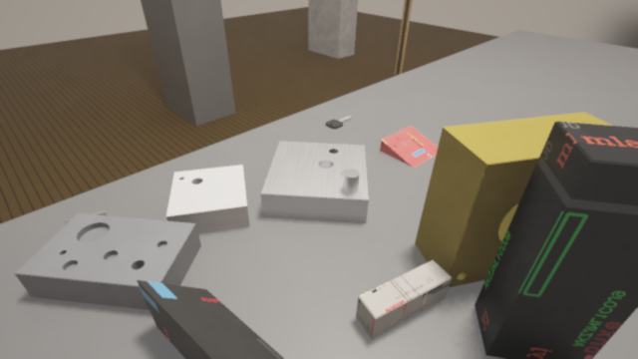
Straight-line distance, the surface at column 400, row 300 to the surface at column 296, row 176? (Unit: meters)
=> 0.16 metres
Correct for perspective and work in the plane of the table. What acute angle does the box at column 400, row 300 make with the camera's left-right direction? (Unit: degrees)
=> 29°
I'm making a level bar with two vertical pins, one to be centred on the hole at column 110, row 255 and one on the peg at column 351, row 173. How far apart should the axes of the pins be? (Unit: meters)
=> 0.20 metres
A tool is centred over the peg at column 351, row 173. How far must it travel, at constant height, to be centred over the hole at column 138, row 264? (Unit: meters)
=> 0.18 metres
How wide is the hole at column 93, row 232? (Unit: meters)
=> 0.02 metres
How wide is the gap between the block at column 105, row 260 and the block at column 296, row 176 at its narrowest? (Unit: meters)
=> 0.06 metres
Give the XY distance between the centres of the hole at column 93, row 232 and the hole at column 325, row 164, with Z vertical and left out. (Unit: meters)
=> 0.21 metres
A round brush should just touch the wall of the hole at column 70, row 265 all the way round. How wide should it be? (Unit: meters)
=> 0.01 metres
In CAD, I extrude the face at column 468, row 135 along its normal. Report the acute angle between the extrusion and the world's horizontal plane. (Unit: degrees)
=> 90°
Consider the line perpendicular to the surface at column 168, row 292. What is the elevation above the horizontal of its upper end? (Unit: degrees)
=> 40°
